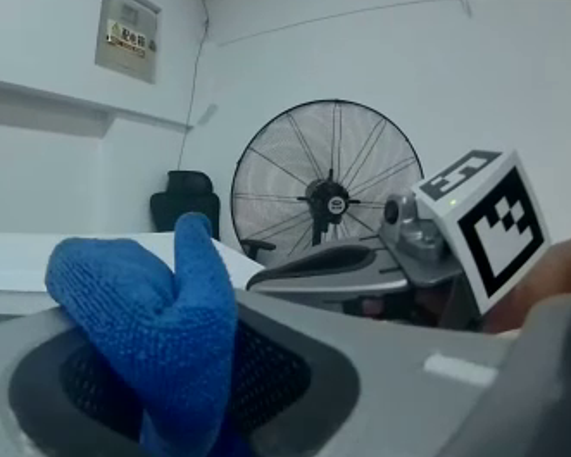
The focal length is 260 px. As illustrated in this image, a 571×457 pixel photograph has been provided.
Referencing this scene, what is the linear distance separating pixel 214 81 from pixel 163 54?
1.454 ft

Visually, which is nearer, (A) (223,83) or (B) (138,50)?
(B) (138,50)

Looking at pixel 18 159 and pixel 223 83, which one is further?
pixel 223 83

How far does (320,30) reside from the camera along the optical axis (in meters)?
1.372

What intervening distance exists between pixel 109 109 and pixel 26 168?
52.5cm

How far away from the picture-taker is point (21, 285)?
19.0cm

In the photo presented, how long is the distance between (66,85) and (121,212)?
766 mm

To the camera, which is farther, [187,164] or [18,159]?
[187,164]

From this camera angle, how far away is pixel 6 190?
0.662m

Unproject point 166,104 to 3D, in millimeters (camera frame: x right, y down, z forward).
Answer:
(-694, -758, 1352)

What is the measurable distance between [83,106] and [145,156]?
19.21 inches

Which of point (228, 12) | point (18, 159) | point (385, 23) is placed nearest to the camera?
point (18, 159)

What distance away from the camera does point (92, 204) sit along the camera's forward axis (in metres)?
1.121

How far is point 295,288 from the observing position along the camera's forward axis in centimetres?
16.8

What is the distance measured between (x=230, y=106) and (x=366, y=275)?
171.8 centimetres

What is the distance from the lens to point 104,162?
1118 millimetres

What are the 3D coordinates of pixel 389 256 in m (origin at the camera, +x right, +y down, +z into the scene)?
(0.067, 0.019, 0.182)

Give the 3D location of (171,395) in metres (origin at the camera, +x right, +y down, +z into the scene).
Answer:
(-0.030, 0.053, 0.072)

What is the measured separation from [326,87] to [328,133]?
2.129ft

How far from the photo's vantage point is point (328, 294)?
16.2cm

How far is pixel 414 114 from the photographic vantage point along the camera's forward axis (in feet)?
4.461

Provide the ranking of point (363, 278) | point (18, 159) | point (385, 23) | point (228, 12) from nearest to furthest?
1. point (363, 278)
2. point (18, 159)
3. point (385, 23)
4. point (228, 12)

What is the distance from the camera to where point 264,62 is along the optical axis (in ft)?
4.909
